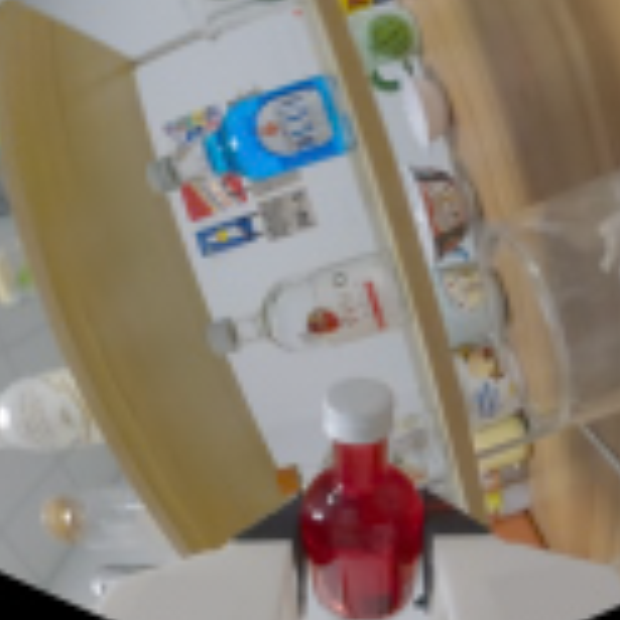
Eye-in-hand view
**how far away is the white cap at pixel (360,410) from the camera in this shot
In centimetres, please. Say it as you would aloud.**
nine centimetres

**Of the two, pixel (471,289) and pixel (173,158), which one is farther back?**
pixel (471,289)

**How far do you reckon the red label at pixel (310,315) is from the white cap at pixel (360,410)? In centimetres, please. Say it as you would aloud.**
eleven centimetres

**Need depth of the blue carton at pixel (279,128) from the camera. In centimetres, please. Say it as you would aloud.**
seventeen centimetres

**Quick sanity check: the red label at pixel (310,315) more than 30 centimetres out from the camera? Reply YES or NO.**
NO

